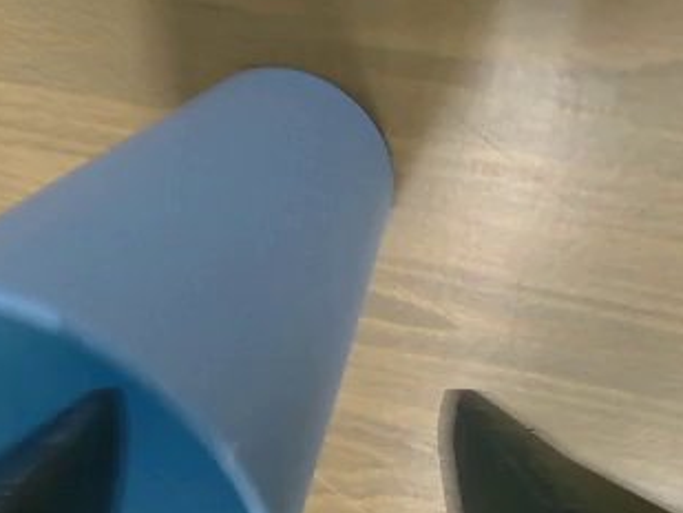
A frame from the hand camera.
For this image, determine the depth of the surface at <507, 350>.
a: 0.237 m
b: 0.346 m
Answer: a
Which is farther from the spot the photo was taken from, the surface at <93, 467> or the surface at <233, 208>?
a: the surface at <233, 208>
b: the surface at <93, 467>
Answer: a
When you look at this picture and think about how far things are from the camera, which would you say is nearer, the surface at <71, 131> or the surface at <527, 29>?
a: the surface at <527, 29>
b: the surface at <71, 131>
Answer: a
Which lies at a shorter distance from the camera: the surface at <394, 407> or the surface at <575, 208>?
a: the surface at <575, 208>
b: the surface at <394, 407>
Answer: a
Find the distance between the surface at <93, 467> and the surface at <575, 208>.
a: 0.216 m
b: 0.139 m
Answer: b
